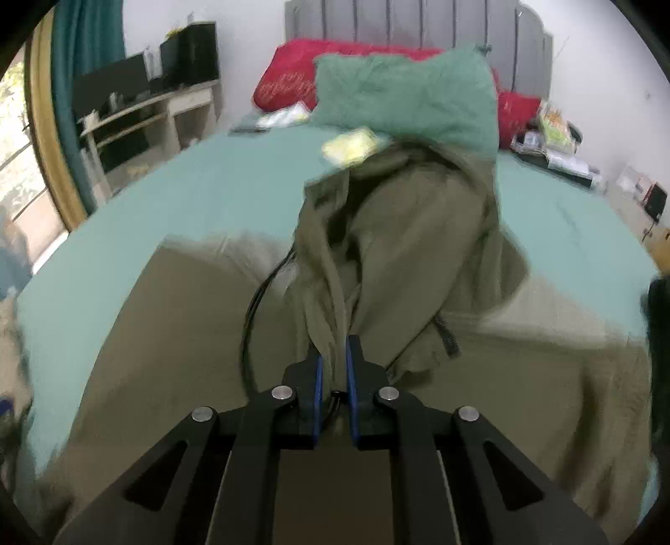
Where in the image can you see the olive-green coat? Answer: x=411, y=251
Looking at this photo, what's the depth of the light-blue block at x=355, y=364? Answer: not in view
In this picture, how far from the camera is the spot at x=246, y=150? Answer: 57.8 centimetres
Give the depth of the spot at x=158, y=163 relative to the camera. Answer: 120.1 centimetres
